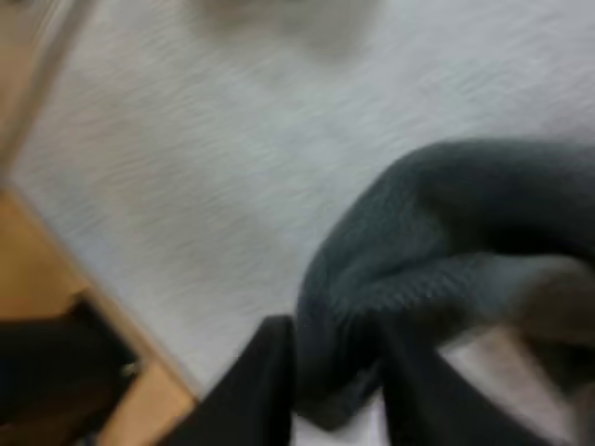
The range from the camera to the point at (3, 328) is 33.8 cm.
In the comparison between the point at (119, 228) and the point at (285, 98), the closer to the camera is the point at (285, 98).
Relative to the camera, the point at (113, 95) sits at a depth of 41.7 cm.
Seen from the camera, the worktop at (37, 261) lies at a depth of 44.7 cm.
